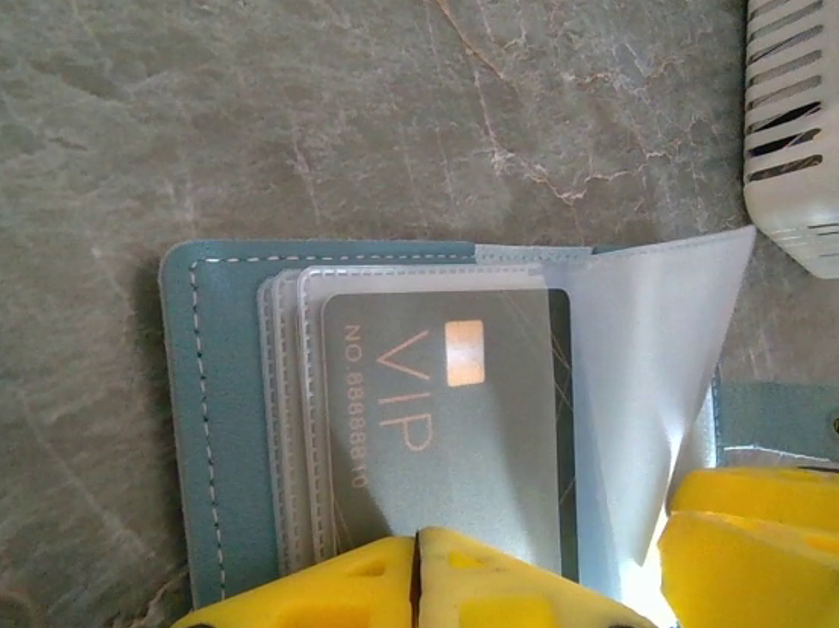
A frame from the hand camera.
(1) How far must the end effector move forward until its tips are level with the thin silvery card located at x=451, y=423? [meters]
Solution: 0.017 meters.
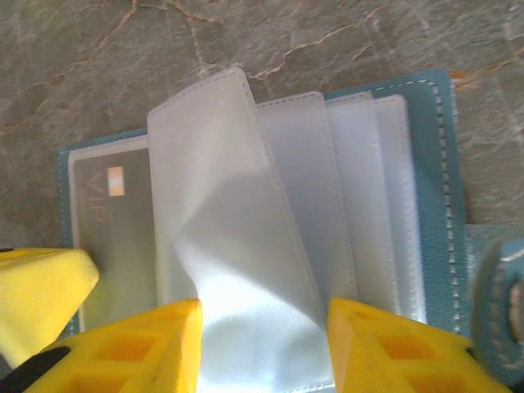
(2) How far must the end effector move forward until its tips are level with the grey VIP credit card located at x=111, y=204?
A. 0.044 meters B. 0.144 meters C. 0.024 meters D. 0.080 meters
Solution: A
